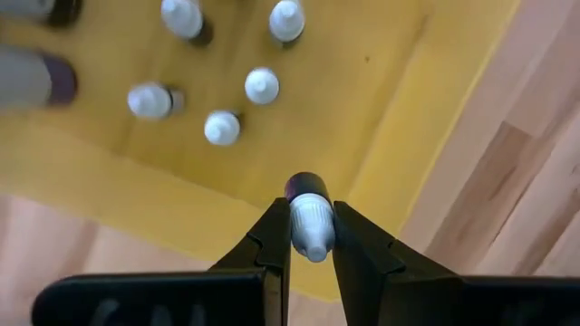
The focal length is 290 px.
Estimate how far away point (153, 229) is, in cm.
20.4
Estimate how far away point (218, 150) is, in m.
0.193
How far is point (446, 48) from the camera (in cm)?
18.4
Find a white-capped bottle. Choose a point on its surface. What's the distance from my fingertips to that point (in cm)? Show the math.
Where the fingertips would meet: at (319, 216), depth ≈ 11.0 cm
White-capped bottle: at (154, 100), depth ≈ 14.6 cm
Ahead = object depth − fingertip depth = 14.6 − 11.0 = 3.6 cm
Right of the fingertips ≈ -7.9 cm
Down from the fingertips ≈ -5.2 cm
Total distance = √(ahead² + right² + down²) = √(3.6² + (-7.9)² + (-5.2)²) = 10.1 cm
